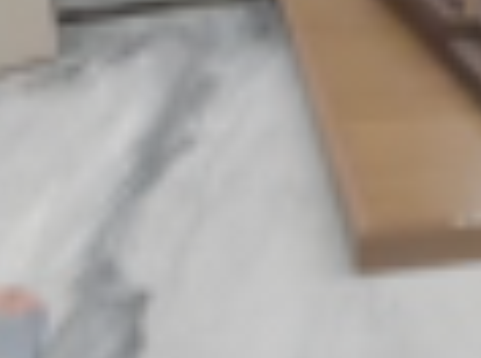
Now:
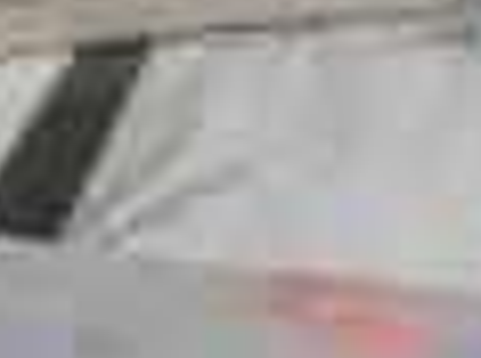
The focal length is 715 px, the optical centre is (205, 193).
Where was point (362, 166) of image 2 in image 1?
out of view
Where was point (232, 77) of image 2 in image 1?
out of view
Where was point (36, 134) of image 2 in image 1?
out of view
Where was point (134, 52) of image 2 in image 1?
out of view
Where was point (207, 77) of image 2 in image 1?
out of view
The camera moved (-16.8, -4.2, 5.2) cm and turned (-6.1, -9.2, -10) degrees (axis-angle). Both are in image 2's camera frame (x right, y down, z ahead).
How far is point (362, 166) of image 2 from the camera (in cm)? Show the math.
Same point in image 1: out of view, so can't triangulate
Depth ≈ 33.0 cm
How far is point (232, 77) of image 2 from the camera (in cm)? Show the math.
Same point in image 1: out of view, so can't triangulate
Depth ≈ 40.3 cm
